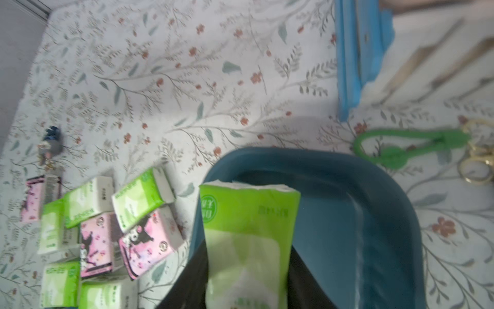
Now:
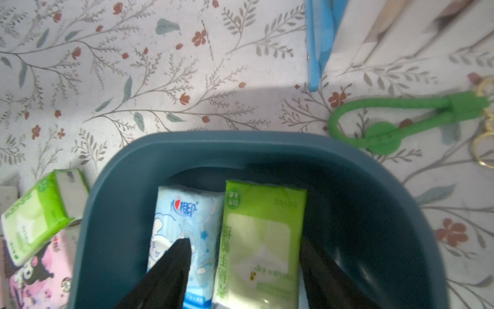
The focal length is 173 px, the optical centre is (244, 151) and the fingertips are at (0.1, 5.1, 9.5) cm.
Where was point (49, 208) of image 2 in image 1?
[149, 193]
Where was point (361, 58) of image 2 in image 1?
[379, 100]
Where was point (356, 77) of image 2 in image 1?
[375, 113]
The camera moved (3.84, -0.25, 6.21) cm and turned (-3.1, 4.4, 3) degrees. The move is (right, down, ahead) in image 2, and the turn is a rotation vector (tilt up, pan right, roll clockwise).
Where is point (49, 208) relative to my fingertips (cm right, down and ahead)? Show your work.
Match in image 1: (149, 193)
Lens distortion: small
With the camera's turn undone = (149, 193) rotated by (3.1, -4.4, -3) degrees = (134, 190)
Parallax in x = 134 - 49 = 85 px
Pixels from centre = 134 - 244 = -110 px
Depth = (focal length × move right - pixels from centre × move ahead) / parallax = (173 × 3.84 - (-110) × 6.21) / 85 = (664.32 - (-683.1)) / 85 = 1347.42 / 85 = 15.9 cm
Right of the camera ≈ -18.0 cm
Down from the camera ≈ 4.9 cm
Offset = (right, down, depth) - fingertips = (-18.0, 4.9, 15.9) - (0.1, 5.1, 9.5) = (-18.1, -0.2, 6.4) cm
Would the fingertips close on that exact spot? no
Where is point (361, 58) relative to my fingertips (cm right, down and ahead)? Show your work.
Match in image 1: (379, 100)
Lens distortion: small
With the camera's turn undone = (379, 100) rotated by (3.1, -4.4, -3) degrees = (358, 86)
Parallax in y = 86 - 58 = 28 px
Pixels from centre = 86 - 151 = -65 px
Depth = (focal length × move down - pixels from centre × move ahead) / parallax = (173 × (-0.25) - (-65) × 6.21) / 28 = (-43.25 - (-403.65)) / 28 = 360.4 / 28 = 12.9 cm
Right of the camera ≈ 8.8 cm
Down from the camera ≈ -6.4 cm
Offset = (right, down, depth) - fingertips = (8.8, -6.4, 12.9) - (0.1, 5.1, 9.5) = (8.7, -11.5, 3.4) cm
Would the fingertips close on that exact spot? no
